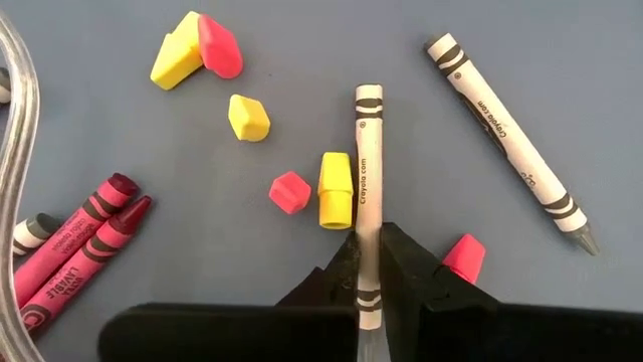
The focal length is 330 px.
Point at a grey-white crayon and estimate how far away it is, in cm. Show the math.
Pixel: (445, 51)
Opposite edges: (435, 38), (595, 254)
Span in pixels = √((595 − 435)² + (254 − 38)²) = 269 px
Actual span ≈ 9.1 cm
Distance = focal length × actual span ÷ span in pixels = 330 × 9.1 ÷ 269 = 11.2 cm
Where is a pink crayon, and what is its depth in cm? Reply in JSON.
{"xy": [43, 307], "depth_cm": 9.7}
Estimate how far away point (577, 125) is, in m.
0.112
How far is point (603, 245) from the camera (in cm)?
11.2
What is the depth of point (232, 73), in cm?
10.4
